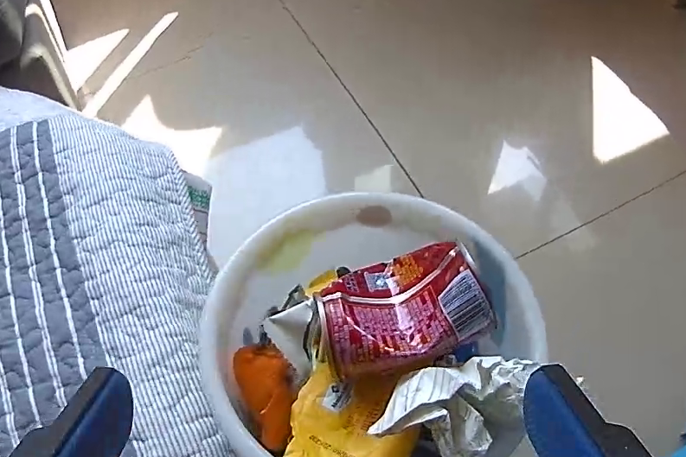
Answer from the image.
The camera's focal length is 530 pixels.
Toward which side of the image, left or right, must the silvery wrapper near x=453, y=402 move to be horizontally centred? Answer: left
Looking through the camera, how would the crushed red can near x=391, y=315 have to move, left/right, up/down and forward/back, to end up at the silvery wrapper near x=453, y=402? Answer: right by 2.6 cm / down by 3.6 cm / back by 2.3 cm
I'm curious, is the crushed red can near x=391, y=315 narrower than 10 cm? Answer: yes
